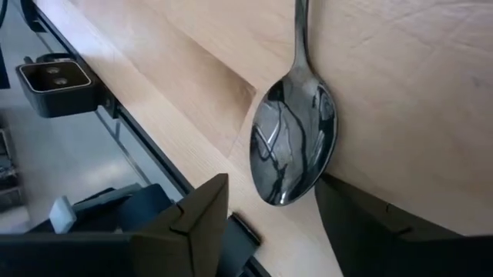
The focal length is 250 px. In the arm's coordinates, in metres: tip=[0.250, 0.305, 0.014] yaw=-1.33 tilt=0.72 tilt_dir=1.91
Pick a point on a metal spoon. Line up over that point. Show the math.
Metal spoon: at (293, 142)
Spot straight below the gripper: (271, 182)
Error right in the picture ≈ 0.007 m
Error up in the picture ≈ 0.021 m
Picture right, in the arm's axes = (cos(yaw), sin(yaw)) = (cos(-1.33), sin(-1.33)) = (0.238, -0.971)
Picture up, in the arm's axes = (-sin(yaw), cos(yaw)) = (0.971, 0.238)
Move = error right · picture right + error up · picture up = 0.007 · (0.238, -0.971) + 0.021 · (0.971, 0.238) = (0.022, -0.002) m
New position = tip + move = (0.250, 0.305) + (0.022, -0.002) = (0.272, 0.303) m
Length of the move = √(0.022² + (-0.002)²) = 0.022 m
Lined up before moving (within 0.02 m)? 0.022 ≥ 0.02, so no
